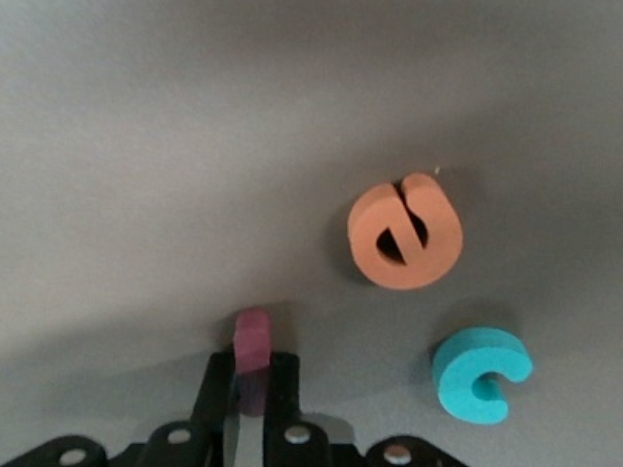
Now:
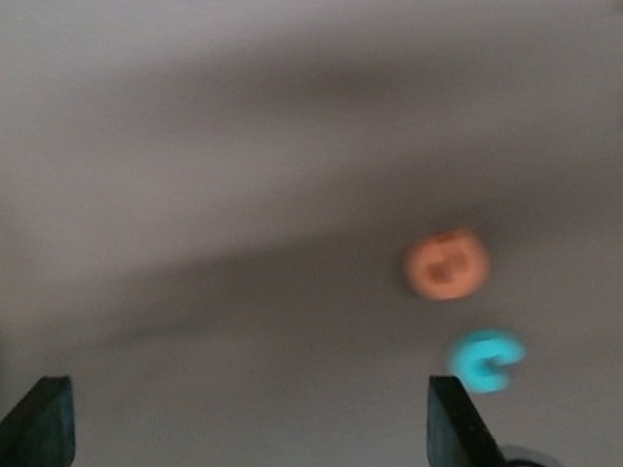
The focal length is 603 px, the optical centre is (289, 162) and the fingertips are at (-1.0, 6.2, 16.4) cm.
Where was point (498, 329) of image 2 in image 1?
[492, 329]
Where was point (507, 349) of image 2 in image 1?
[508, 360]
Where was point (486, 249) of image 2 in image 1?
[455, 203]
